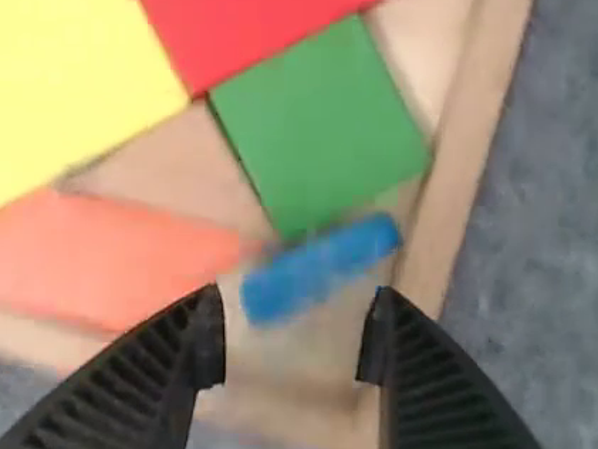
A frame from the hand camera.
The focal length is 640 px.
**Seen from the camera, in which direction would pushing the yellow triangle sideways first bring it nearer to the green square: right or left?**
right

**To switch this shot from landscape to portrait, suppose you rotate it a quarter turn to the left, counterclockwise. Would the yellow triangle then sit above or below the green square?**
below

